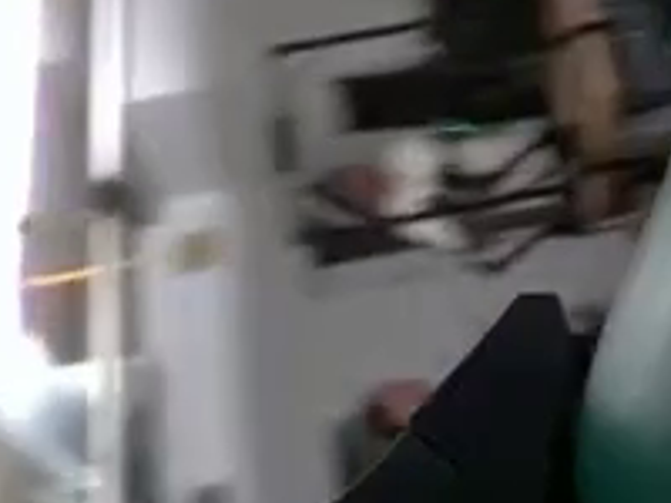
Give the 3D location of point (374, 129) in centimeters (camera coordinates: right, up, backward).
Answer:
(15.3, 45.6, -403.3)

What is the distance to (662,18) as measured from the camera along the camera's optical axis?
341.2cm

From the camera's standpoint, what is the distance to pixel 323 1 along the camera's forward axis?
408.1 centimetres

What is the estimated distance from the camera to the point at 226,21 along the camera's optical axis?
13.318 feet

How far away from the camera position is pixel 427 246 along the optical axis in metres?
4.085

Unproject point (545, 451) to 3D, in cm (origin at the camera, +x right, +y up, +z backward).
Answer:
(1.4, -1.3, -7.2)

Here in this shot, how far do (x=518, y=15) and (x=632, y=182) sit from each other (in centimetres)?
71.2

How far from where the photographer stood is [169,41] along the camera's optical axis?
404.0cm

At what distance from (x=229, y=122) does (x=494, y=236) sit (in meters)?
1.063

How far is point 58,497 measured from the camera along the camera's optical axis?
342.0 centimetres

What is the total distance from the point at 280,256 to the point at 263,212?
0.560 feet

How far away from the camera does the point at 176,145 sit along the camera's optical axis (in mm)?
4032

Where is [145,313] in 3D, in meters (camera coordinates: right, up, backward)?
(-0.648, -0.210, -4.006)

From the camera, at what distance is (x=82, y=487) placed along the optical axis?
3.461 m

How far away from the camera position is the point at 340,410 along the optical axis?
4.060 metres
